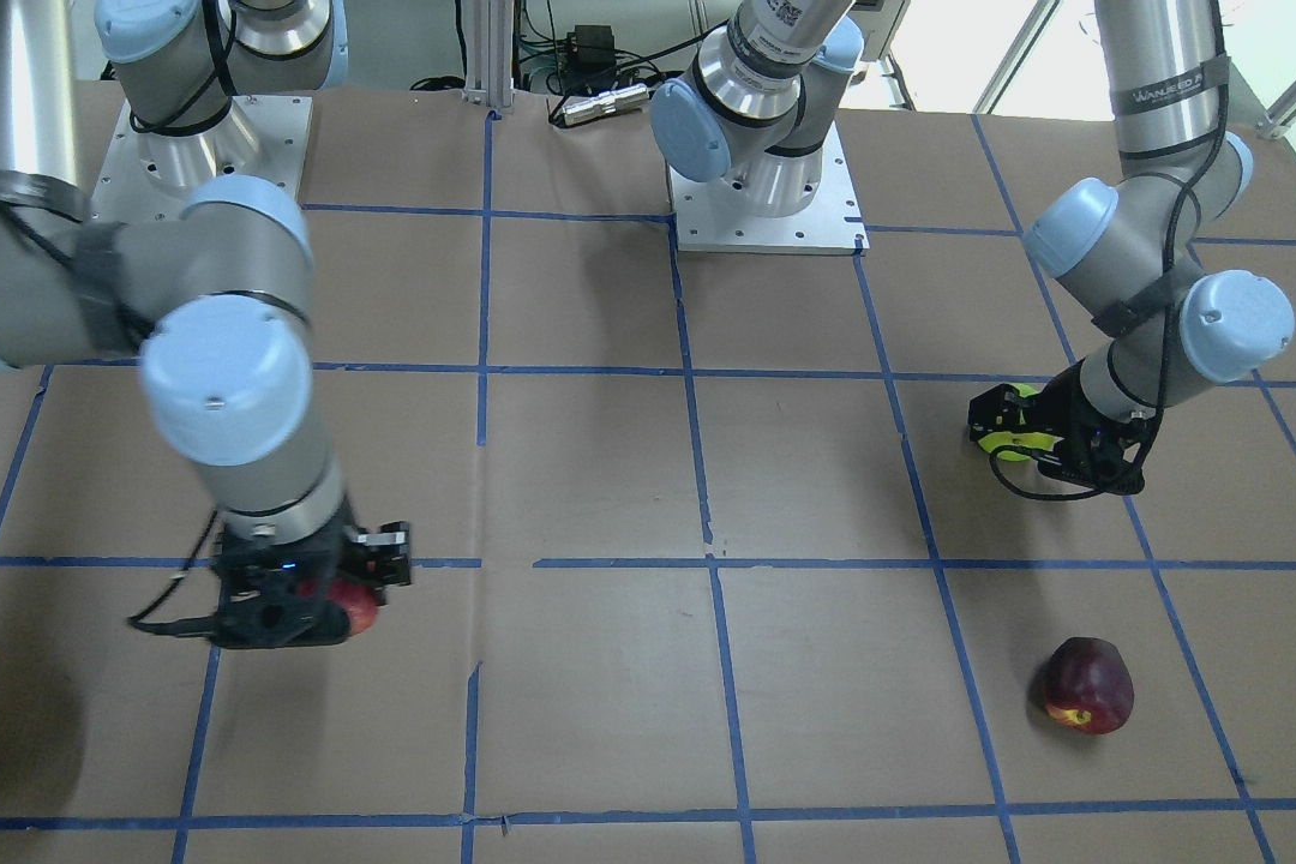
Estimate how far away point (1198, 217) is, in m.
0.68
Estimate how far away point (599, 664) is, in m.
0.81
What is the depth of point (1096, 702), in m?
0.75
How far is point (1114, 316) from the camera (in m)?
0.67
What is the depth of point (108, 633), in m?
0.80
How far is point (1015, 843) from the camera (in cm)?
74.4
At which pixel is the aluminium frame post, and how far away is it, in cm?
(490, 24), 109.1 cm
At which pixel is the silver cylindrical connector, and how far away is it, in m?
(625, 100), 1.186 m
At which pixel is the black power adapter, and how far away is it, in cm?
(589, 66), 225.6 cm
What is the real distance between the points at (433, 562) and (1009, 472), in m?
0.64
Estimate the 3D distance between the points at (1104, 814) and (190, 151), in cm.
119.8
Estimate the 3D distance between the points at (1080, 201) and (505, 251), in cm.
61.9
